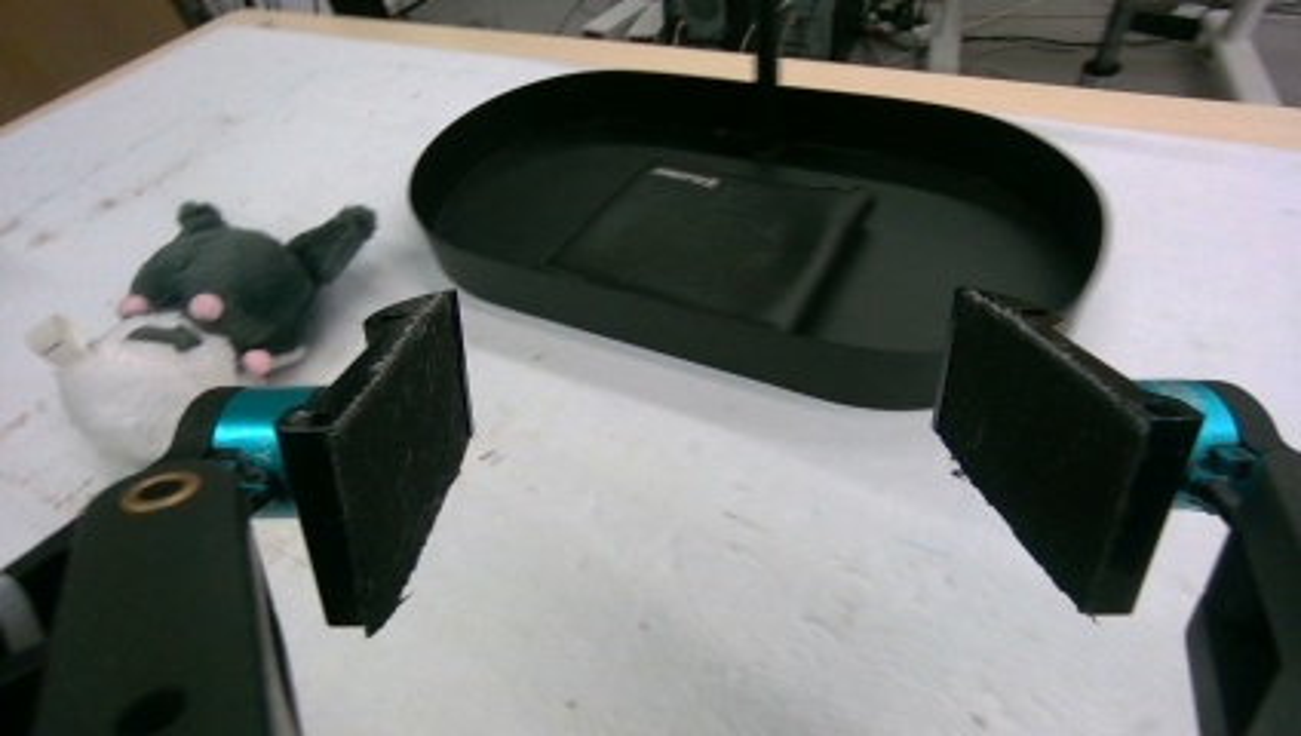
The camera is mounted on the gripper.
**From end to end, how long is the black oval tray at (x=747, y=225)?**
29.0 cm.

